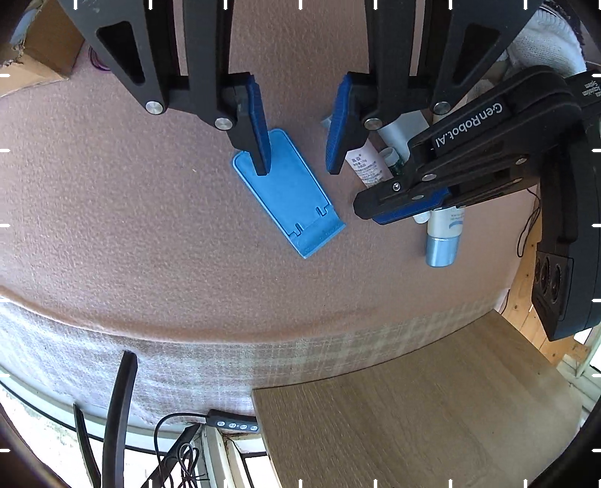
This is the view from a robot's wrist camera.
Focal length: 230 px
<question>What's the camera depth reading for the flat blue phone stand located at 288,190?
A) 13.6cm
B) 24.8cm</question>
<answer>A)</answer>
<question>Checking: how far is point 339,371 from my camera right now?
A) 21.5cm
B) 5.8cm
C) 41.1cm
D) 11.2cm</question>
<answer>A)</answer>
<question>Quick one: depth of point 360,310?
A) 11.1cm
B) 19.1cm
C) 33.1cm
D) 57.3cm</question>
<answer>B)</answer>
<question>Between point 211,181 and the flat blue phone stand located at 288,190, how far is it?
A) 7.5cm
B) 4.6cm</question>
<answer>B)</answer>
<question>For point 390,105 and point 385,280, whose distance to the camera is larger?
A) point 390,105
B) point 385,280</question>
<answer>B)</answer>
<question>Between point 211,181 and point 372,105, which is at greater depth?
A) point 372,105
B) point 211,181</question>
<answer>B)</answer>
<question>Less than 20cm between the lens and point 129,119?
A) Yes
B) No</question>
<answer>A)</answer>
